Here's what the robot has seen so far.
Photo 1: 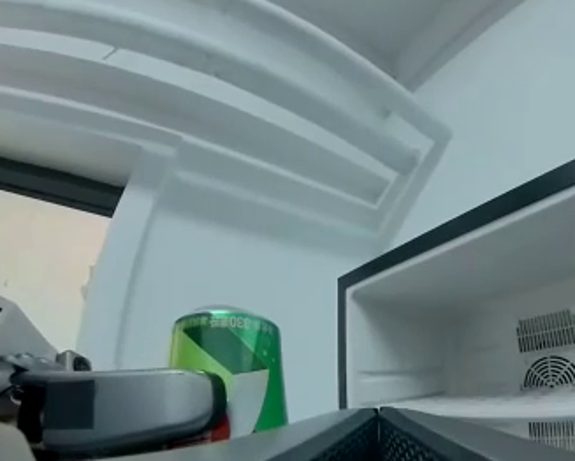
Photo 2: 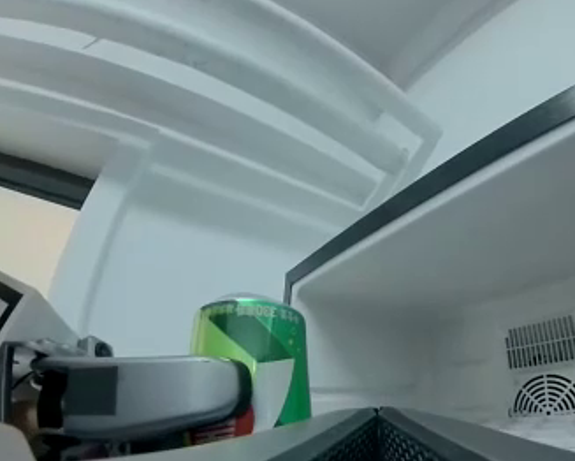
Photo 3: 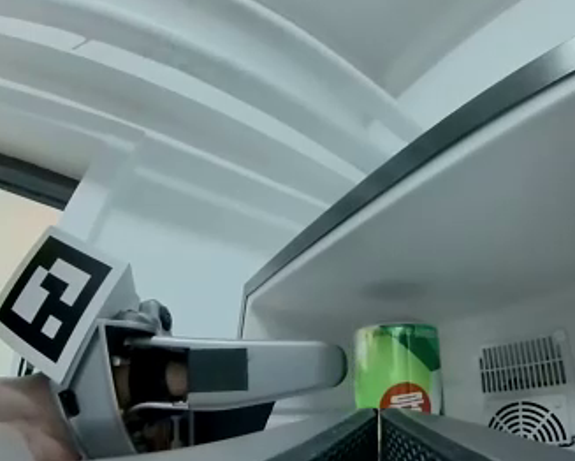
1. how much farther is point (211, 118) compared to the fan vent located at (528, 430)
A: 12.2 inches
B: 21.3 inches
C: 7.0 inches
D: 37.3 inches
D
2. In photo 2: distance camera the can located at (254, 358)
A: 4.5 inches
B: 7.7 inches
A
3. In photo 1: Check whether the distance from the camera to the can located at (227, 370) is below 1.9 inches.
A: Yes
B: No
B
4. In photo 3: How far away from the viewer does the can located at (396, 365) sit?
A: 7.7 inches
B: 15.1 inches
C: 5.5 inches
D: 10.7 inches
C
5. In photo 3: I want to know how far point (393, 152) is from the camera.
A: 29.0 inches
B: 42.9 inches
B
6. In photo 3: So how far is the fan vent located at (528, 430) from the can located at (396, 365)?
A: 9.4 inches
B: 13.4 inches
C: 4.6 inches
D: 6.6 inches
D
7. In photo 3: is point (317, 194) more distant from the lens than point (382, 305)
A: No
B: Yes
B
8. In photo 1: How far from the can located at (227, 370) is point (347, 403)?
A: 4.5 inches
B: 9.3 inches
B
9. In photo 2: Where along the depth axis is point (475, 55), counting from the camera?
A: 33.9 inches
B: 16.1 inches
A
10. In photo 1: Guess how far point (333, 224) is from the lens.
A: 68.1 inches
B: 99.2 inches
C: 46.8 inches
C
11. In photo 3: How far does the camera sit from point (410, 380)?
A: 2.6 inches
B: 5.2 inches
B
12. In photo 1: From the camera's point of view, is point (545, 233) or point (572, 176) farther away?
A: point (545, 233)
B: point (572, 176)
A
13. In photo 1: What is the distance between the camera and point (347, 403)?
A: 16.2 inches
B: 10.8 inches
B
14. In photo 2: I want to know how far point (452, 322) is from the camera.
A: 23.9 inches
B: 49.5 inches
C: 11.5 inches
C
